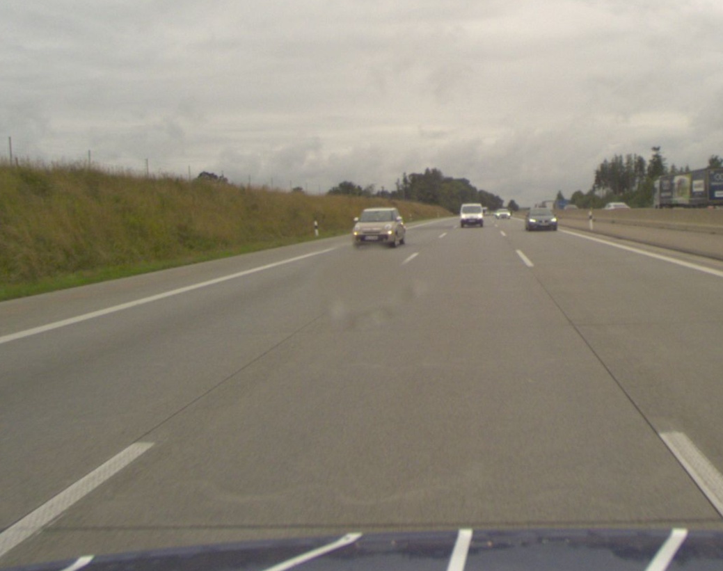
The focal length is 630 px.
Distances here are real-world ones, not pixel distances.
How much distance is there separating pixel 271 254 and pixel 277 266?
594cm

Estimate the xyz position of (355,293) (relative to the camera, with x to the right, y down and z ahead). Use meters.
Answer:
(-0.02, 0.13, 12.89)

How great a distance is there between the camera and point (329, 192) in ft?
237

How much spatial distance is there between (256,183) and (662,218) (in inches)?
1205

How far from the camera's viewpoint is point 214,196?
130 ft

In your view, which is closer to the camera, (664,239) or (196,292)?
(196,292)

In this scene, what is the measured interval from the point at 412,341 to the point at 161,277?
11849mm

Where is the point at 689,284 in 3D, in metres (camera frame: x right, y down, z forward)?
(6.39, 0.02, 11.45)

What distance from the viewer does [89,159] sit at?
30.4 m

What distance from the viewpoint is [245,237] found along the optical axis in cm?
3552

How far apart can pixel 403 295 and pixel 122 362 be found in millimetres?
5456

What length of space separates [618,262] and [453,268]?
4483 mm

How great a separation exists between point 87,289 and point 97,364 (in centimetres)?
858

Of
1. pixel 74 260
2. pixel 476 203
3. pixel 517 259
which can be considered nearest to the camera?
pixel 517 259

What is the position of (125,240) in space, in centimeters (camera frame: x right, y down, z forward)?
(-853, -179, 2557)

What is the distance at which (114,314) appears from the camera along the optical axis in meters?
11.8

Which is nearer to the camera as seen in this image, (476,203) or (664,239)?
(664,239)

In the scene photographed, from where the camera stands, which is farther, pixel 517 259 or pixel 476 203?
pixel 476 203

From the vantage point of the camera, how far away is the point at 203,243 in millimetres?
30992

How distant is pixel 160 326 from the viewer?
407 inches

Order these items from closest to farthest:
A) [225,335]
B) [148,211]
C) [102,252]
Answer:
[225,335] < [102,252] < [148,211]

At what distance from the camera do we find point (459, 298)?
11.3m

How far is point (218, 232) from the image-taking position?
33.4 m
